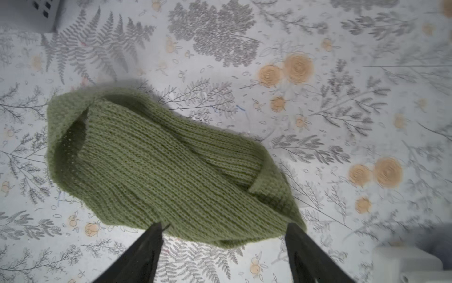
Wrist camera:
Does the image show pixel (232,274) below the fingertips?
Yes.
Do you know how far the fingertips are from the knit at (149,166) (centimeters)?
13.7 centimeters.
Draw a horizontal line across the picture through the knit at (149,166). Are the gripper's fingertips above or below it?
Below.
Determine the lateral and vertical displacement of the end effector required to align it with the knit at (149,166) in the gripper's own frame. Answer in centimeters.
9.2 centimeters left; 2.5 centimeters down.
